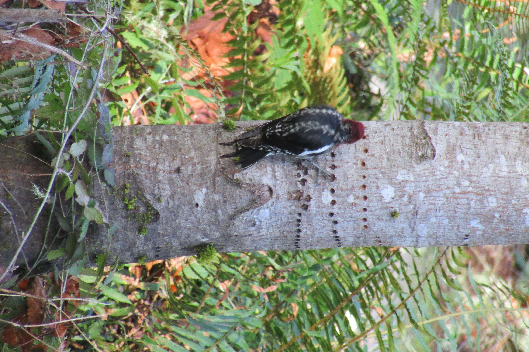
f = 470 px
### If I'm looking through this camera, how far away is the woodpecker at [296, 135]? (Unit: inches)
It's 25in away.

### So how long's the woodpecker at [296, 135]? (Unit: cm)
20cm, roughly.

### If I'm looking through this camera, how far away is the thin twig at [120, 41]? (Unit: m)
Depth: 0.59m.

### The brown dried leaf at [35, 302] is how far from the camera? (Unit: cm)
Looks like 62cm.

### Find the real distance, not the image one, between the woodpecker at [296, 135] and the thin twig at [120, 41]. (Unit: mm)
approx 258mm

